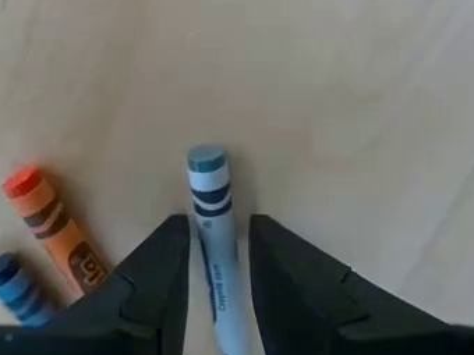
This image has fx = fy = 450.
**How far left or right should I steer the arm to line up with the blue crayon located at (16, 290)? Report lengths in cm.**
left 4.7

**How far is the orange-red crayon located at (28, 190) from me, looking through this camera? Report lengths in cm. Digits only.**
9.3

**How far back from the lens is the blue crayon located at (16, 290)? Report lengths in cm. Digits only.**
10.2

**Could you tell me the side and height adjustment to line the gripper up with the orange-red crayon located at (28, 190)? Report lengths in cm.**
left 4.2, up 1.8

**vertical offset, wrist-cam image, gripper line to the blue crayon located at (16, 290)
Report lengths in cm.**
down 0.7

